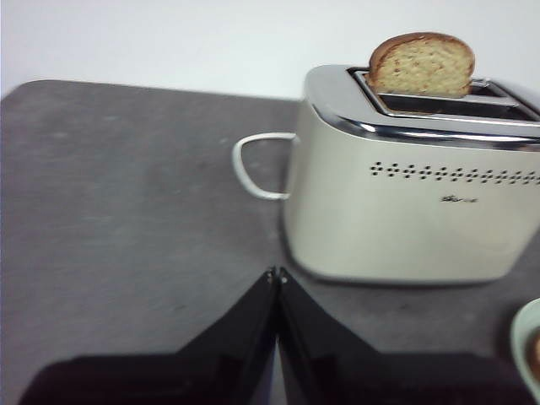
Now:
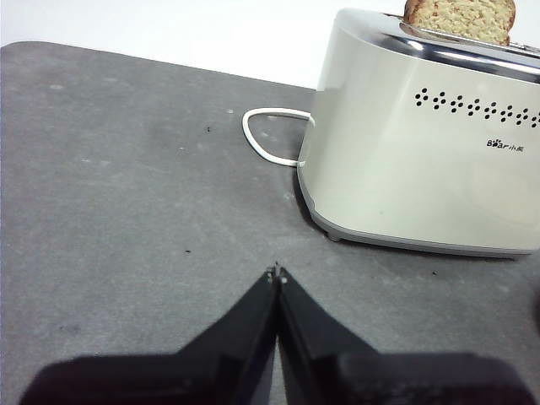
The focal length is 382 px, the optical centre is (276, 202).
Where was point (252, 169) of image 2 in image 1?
[243, 207]
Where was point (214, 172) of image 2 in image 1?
[207, 216]
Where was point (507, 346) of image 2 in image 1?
hidden
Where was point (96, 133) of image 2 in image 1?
[98, 185]
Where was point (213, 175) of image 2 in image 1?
[205, 220]
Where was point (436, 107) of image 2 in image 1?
[391, 175]
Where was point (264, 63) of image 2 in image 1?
[256, 80]
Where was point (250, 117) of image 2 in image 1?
[242, 146]
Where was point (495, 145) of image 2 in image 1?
[450, 200]
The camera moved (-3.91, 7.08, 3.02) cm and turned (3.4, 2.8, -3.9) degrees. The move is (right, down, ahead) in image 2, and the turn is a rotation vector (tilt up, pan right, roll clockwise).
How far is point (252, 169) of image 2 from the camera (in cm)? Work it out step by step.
In image 1: (243, 207)
Lens distortion: small
With the camera's turn undone = (243, 207) rotated by (-3.4, -2.8, 3.9) degrees = (223, 227)
Parallax in y = 227 - 169 = 58 px
Pixels from centre = 227 - 202 = 25 px
Depth = (focal length · move down - pixels from centre · move ahead) / parallax = (382 · 7.08 - 25 · 3.02) / 58 = (2704.56 - 75.5) / 58 = 2629.06 / 58 = 45.3 cm
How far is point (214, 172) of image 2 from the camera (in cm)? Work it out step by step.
In image 1: (207, 216)
Lens distortion: small
With the camera's turn undone = (207, 216) rotated by (-3.4, -2.8, 3.9) degrees = (186, 234)
Parallax in y = 234 - 172 = 62 px
Pixels from centre = 234 - 202 = 32 px
Depth = (focal length · move down - pixels from centre · move ahead) / parallax = (382 · 7.08 - 32 · 3.02) / 62 = (2704.56 - 96.64) / 62 = 2607.92 / 62 = 42.1 cm
